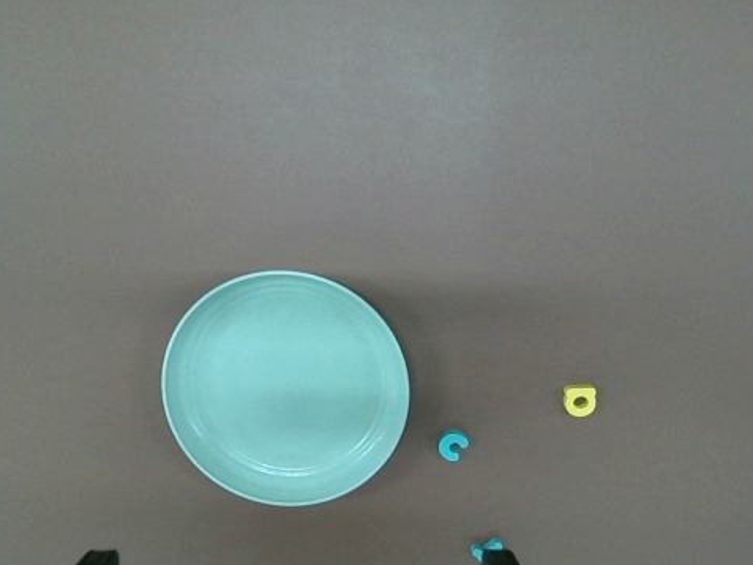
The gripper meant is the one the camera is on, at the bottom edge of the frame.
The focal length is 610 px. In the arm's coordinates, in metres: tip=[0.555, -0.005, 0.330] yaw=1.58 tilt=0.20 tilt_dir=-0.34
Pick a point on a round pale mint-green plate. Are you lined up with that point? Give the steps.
Round pale mint-green plate: at (284, 384)
Where the gripper would land: (354, 301)
Error right in the picture ~ -0.061 m
Error up in the picture ~ -0.074 m
Picture right, in the arm's axes = (cos(yaw), sin(yaw)) = (cos(1.58), sin(1.58)) = (-0.009, 1.000)
Picture up, in the arm's axes = (-sin(yaw), cos(yaw)) = (-1.000, -0.009)
Move = error right * picture right + error up * picture up = -0.061 * (-0.009, 1.000) + (-0.074) * (-1.000, -0.009) = (0.075, -0.060) m
Target = tip + move = (0.555, -0.005) + (0.075, -0.060) = (0.630, -0.065) m
Distance to move = sqrt(0.075**2 + (-0.060)**2) = 0.096 m
Lined up (within 0.02 m)? 0.096 >= 0.02, so no
